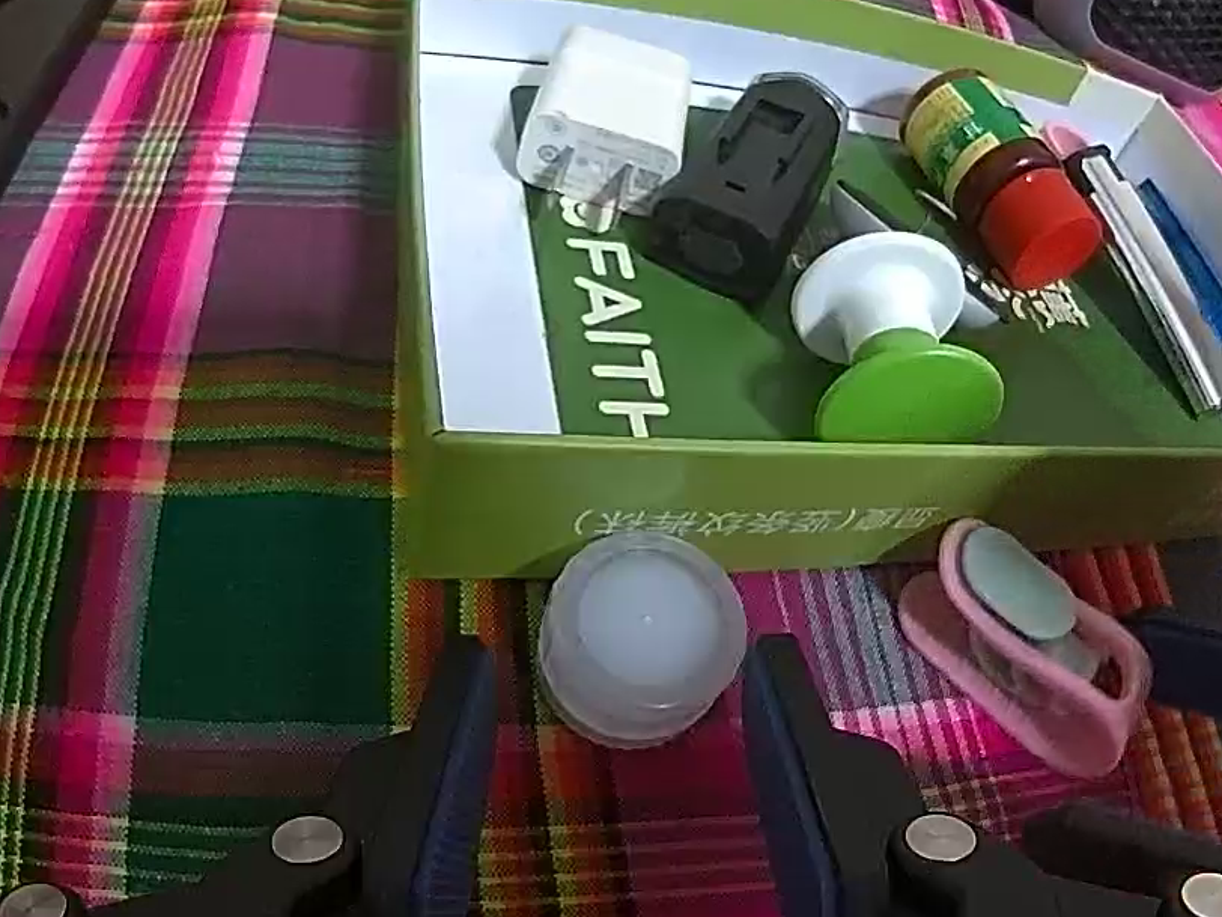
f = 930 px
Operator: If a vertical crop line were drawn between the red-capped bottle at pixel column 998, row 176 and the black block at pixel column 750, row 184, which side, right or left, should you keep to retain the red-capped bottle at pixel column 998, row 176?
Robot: right
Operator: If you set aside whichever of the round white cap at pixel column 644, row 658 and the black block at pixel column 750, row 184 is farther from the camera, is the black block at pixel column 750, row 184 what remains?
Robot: no
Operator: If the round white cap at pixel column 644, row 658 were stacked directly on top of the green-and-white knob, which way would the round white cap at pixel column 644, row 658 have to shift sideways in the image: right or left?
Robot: right
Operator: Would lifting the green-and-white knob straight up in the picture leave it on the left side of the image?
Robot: no
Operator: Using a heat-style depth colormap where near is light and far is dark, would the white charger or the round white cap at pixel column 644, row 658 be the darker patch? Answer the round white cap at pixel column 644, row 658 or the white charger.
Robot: the white charger
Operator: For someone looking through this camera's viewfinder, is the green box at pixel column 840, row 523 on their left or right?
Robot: right
